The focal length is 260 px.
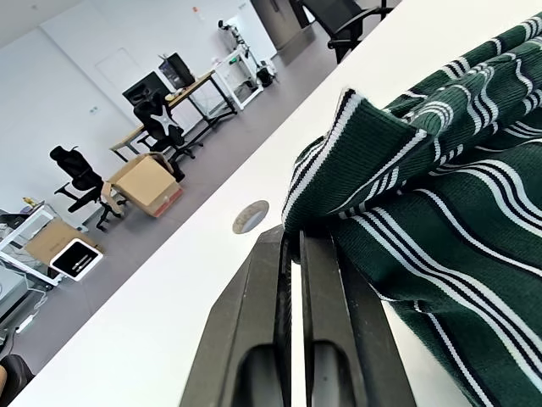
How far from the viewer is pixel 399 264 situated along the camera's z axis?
0.286 ft

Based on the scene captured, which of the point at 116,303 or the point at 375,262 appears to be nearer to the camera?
the point at 375,262

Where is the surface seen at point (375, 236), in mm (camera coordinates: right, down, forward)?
(31, 6, 85)

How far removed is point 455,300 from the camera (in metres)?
0.083

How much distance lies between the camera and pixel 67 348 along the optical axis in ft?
1.121

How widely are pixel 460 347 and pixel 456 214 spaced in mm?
43

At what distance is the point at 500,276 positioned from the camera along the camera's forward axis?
0.271 feet

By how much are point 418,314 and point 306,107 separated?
0.492 meters

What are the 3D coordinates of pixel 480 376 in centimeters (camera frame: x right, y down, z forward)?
(6.0, 4.8, 7.7)

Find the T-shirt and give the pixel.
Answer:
(440, 161)

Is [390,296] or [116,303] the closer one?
[390,296]

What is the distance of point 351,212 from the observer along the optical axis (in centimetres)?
8.0

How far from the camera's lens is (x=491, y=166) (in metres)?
0.094

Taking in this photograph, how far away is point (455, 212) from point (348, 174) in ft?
0.159

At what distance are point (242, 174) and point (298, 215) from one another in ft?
1.221

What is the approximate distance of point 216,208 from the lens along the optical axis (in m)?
0.396

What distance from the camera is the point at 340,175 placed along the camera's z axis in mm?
68
